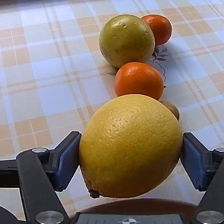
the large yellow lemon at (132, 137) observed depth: 4.9 inches
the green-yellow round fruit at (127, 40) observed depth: 8.3 inches
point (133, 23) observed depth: 8.4 inches
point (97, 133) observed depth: 5.1 inches
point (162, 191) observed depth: 7.7 inches
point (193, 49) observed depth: 10.9 inches
